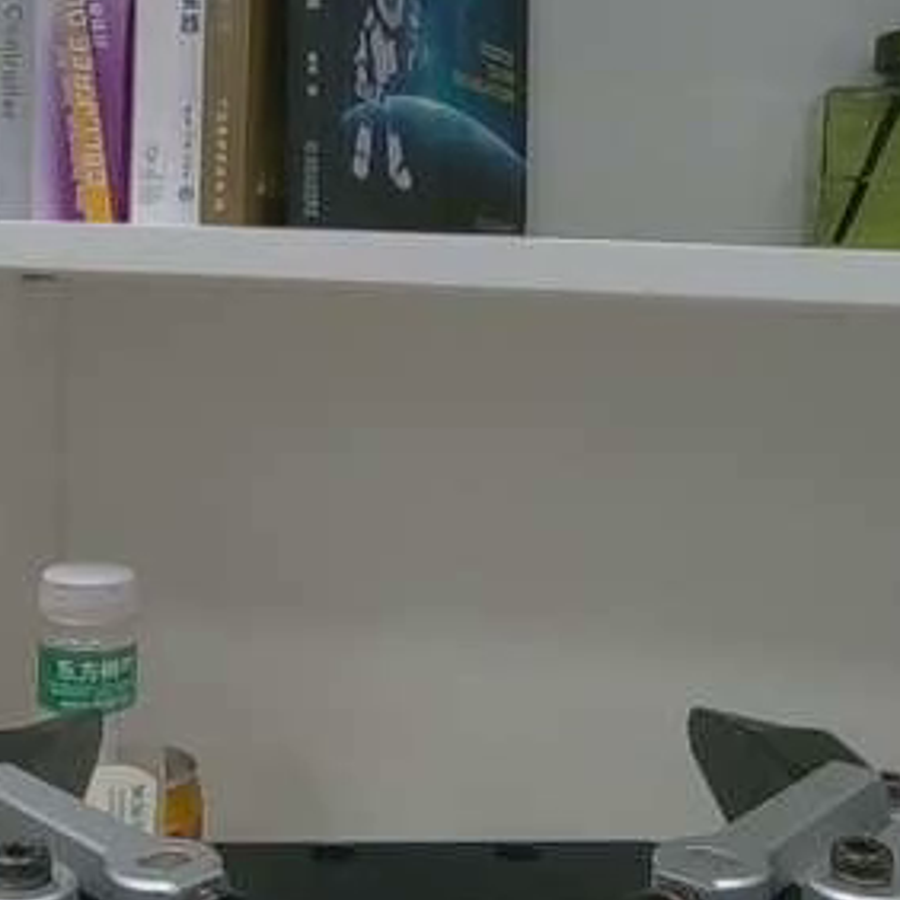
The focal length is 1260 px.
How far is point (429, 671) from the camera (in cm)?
70.2
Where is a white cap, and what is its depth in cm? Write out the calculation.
Location: (90, 595)
Opposite edges: (39, 595), (138, 595)
Span in pixels = 138 - 39 = 99 px
Actual span ≈ 4.1 cm
Depth = focal length × actual span / span in pixels = 1260 × 4.1 / 99 = 52.2 cm
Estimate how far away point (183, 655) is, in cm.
72.9
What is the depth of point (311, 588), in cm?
71.1
